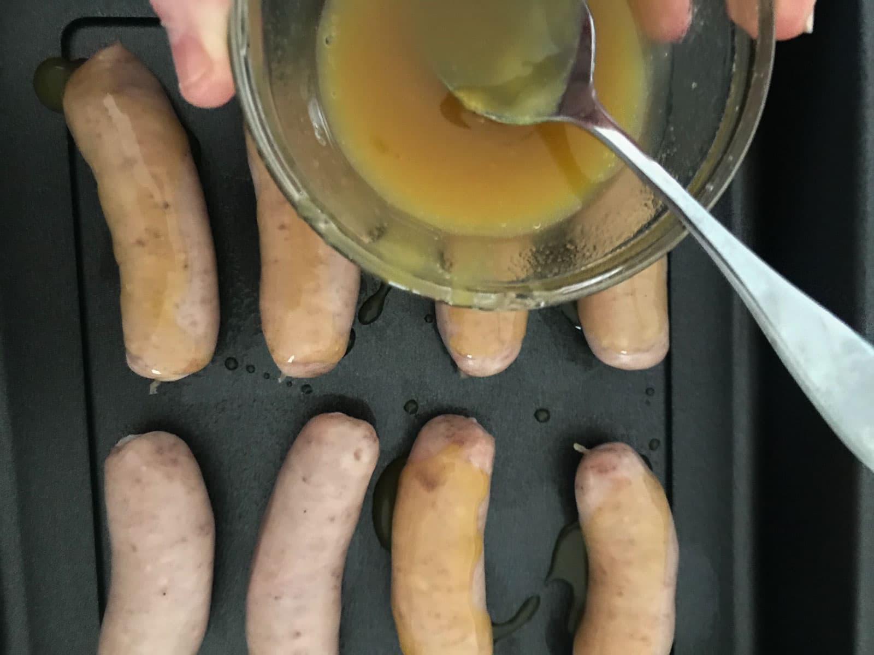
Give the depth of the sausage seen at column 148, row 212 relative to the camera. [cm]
38.3 cm

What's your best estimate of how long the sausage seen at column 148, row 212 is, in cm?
11.0 cm

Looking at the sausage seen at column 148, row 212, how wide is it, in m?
0.032 m

